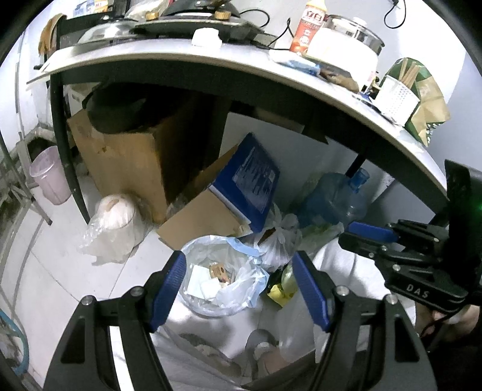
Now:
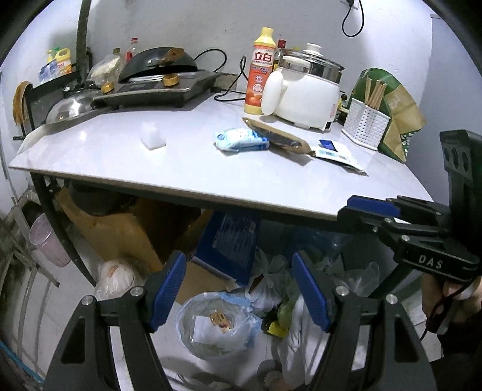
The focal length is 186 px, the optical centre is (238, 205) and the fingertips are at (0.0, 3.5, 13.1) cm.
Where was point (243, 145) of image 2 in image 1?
[297, 65]
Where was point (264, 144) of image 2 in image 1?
[315, 70]
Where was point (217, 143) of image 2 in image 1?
[274, 56]
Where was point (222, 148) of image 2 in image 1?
[279, 61]
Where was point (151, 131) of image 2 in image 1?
[209, 32]
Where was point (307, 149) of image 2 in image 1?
[353, 86]
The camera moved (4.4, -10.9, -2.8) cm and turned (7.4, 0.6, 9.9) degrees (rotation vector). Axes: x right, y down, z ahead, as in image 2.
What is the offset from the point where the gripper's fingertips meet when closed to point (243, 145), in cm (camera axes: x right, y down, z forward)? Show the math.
Same point in image 1: (297, 65)
Lens distortion: too large to triangulate
Depth ≈ 26.7 cm
Right of the camera ≈ 0.8 cm
Down from the camera ≈ -9.0 cm
From the fingertips = (right, down, depth) - fingertips = (0.8, -9.0, 26.7) - (0.0, 3.5, 13.1) = (0.8, -12.5, 13.6) cm
Between the fingers? no
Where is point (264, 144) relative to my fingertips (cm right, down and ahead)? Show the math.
Same point in image 1: (315, 70)
Lens distortion: too large to triangulate
Depth ≈ 27.7 cm
Right of the camera ≈ 4.1 cm
Down from the camera ≈ -9.5 cm
From the fingertips = (right, down, depth) - fingertips = (4.1, -9.5, 27.7) - (0.0, 3.5, 13.1) = (4.1, -13.0, 14.6) cm
Between the fingers? no
